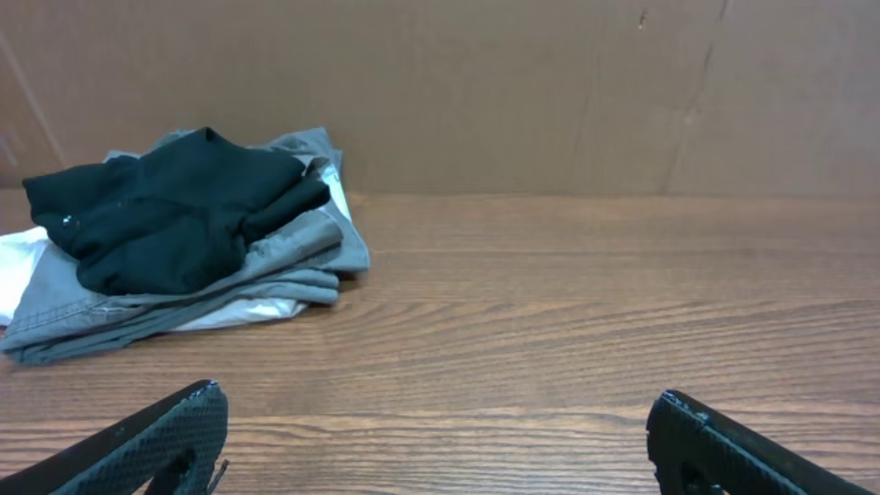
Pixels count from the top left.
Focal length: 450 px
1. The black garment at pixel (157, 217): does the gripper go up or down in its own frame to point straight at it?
Down
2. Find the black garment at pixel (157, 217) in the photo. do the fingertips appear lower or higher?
Lower
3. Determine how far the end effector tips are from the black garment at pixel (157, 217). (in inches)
About 13.7 inches
